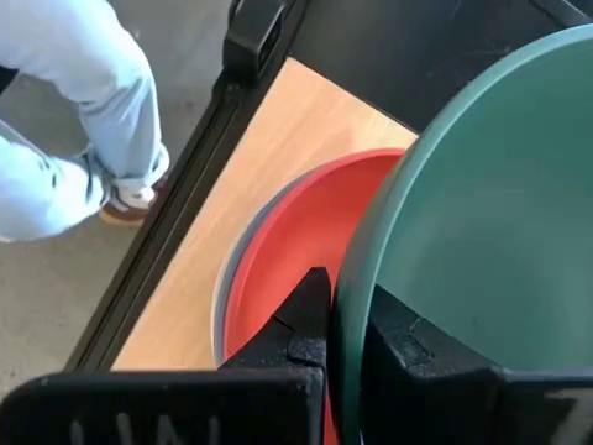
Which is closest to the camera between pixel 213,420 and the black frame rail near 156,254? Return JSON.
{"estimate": "pixel 213,420"}
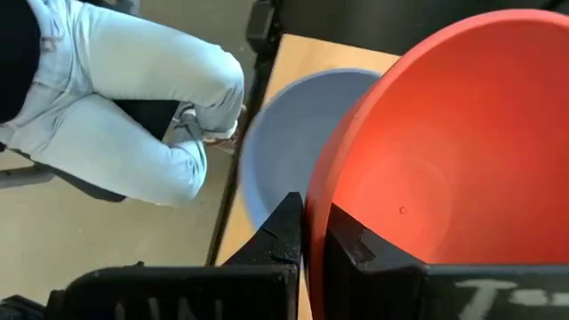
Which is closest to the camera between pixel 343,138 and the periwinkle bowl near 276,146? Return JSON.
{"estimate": "pixel 343,138"}
